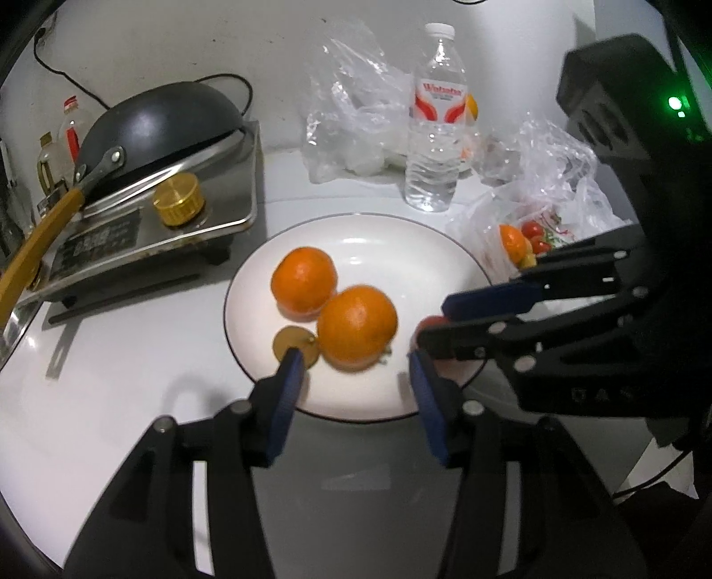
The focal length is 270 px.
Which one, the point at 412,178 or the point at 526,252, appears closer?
the point at 526,252

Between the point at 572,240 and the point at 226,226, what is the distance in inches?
14.54

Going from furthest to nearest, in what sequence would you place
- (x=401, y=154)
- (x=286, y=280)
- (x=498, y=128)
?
(x=498, y=128) → (x=401, y=154) → (x=286, y=280)

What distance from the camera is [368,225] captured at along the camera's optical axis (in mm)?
231

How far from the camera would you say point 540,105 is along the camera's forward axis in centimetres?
55.2

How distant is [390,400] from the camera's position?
13.8 centimetres

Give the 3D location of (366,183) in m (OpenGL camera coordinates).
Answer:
(0.018, 0.147, -0.365)

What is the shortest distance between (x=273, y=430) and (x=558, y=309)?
241 millimetres

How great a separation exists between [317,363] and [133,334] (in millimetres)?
169

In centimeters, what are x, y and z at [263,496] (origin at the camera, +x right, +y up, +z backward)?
(-4.7, -10.7, -10.4)

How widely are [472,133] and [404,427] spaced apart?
0.43m

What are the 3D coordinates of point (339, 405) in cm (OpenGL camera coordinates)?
(-0.7, -6.1, -13.4)

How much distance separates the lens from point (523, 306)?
0.402 ft

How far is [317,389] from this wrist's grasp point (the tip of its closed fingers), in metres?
0.03

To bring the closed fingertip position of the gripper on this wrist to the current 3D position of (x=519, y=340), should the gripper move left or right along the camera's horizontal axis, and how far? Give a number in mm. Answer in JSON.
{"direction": "right", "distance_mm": 58}

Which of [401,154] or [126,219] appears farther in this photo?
[401,154]

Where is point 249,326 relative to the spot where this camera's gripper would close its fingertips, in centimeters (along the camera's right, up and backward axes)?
(-6.4, 1.1, -2.8)

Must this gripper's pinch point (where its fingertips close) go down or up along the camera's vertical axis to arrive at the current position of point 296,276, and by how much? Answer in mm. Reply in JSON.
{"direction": "up", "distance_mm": 41}

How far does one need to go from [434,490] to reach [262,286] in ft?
0.56

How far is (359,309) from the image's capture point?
130 millimetres

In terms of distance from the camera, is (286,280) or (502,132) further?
(502,132)

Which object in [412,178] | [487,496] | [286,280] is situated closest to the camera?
[487,496]

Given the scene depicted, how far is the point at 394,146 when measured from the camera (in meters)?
0.33

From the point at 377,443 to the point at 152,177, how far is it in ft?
0.98

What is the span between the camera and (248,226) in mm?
178

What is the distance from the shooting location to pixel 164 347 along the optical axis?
0.17 metres

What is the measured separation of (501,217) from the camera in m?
0.27
